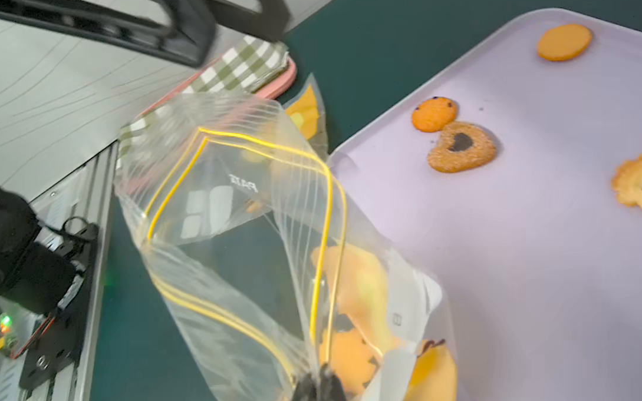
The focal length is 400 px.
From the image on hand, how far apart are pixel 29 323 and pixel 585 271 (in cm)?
54.7

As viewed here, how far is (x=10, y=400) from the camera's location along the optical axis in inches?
16.34

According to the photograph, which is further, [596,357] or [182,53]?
[596,357]

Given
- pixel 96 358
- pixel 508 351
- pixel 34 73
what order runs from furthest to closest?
pixel 34 73 → pixel 96 358 → pixel 508 351

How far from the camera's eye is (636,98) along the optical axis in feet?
0.982

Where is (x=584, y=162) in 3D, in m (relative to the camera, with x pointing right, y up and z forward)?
(0.189, 0.026, 0.288)

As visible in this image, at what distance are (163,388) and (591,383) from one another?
30.4 centimetres

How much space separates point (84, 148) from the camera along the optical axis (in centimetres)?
71.6

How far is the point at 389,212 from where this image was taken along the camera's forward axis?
1.111 ft

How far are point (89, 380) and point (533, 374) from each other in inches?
14.88

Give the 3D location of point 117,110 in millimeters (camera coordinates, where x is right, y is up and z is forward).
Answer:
(-366, 152, 697)

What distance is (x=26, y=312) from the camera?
0.465 meters

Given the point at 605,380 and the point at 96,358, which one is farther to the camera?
the point at 96,358

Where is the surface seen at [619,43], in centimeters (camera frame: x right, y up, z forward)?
(25.6, 12.7, 33.8)

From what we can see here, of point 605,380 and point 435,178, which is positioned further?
point 435,178

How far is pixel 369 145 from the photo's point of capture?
1.315ft

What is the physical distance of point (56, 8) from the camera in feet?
0.470

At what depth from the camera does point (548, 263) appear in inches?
10.14

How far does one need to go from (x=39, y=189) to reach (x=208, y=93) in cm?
39.3

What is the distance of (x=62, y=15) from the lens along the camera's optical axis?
14.7cm

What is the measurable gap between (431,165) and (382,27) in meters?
0.274

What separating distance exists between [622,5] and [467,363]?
1.124 ft

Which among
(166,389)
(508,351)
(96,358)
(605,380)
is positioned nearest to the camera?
(605,380)
